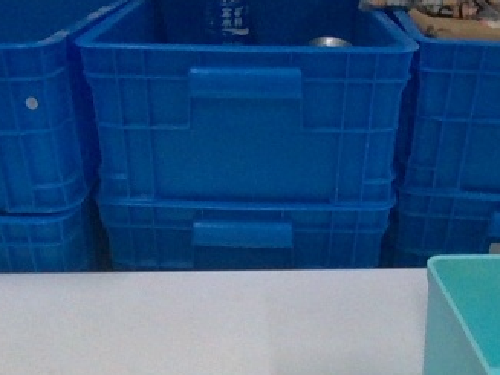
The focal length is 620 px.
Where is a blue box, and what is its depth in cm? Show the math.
Position in the image: (282, 118)
Opposite edges: (94, 94), (401, 94)
Span in pixels = 401 - 94 = 307 px
Actual span ≈ 28.6 cm
Distance from the camera = focal length × actual span / span in pixels = 620 × 28.6 / 307 = 57.8 cm
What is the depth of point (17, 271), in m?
0.618
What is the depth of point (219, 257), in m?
0.658
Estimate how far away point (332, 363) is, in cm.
49.1
